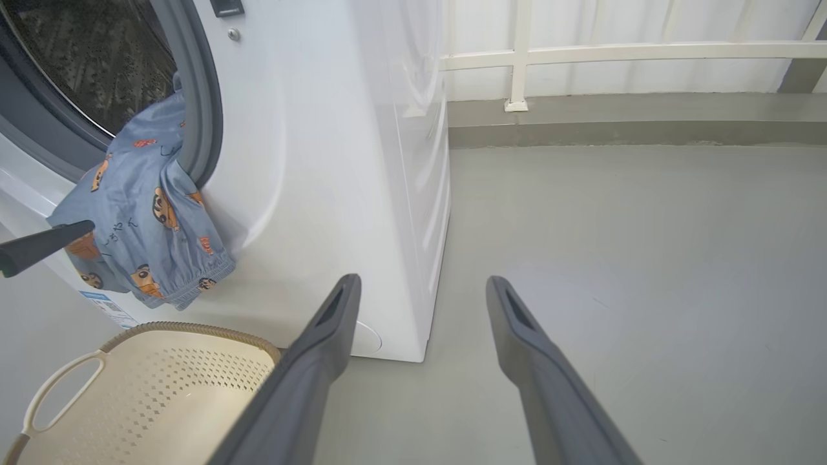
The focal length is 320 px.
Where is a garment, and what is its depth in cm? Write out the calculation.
Position in the image: (153, 254)
Opposite edges: (107, 154), (226, 275)
Apparent span = sqrt((226 - 107)^2 + (275 - 154)^2) = 170 px
Real span ≈ 17.6 cm
Distance from the camera = focal length * real span / apparent span = 320 * 17.6 / 170 = 33.1 cm
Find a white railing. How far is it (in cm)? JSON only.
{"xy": [518, 57], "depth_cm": 84.8}
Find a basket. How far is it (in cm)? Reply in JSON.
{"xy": [159, 404], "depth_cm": 44.4}
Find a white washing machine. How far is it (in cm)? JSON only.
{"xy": [314, 154], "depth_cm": 24.6}
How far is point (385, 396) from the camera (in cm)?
43.4
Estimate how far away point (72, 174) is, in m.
0.339
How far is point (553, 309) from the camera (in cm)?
50.5
